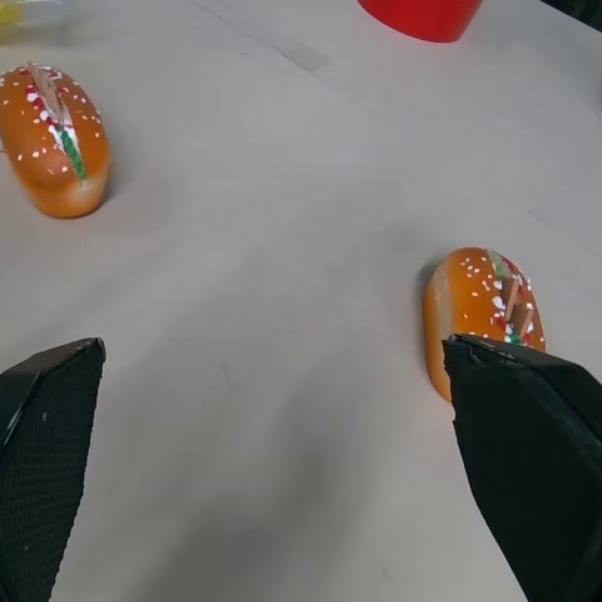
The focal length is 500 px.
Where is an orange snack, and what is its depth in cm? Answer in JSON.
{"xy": [478, 295], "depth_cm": 22.3}
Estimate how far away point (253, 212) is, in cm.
25.8
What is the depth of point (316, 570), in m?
0.161
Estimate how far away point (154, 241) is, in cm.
23.2
